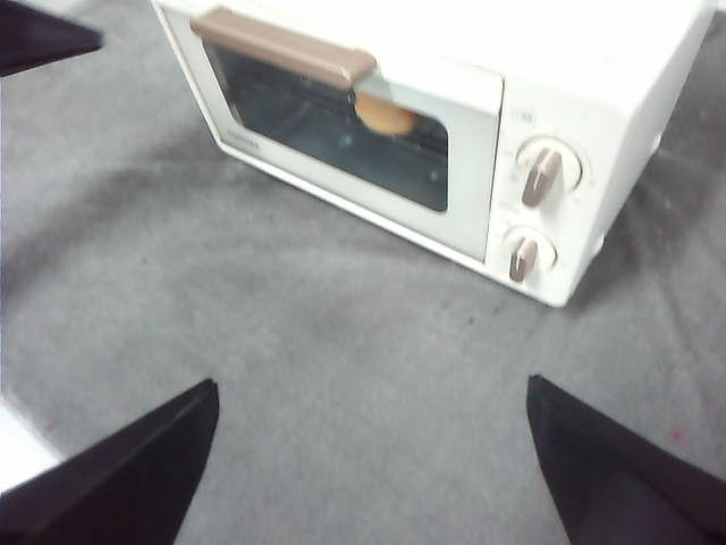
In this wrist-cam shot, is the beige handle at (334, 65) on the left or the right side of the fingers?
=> left
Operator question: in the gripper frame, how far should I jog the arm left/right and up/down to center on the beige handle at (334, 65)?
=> 0.022 m to the left, 0.076 m up
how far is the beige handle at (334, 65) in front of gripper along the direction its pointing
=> approx. 0.215 m
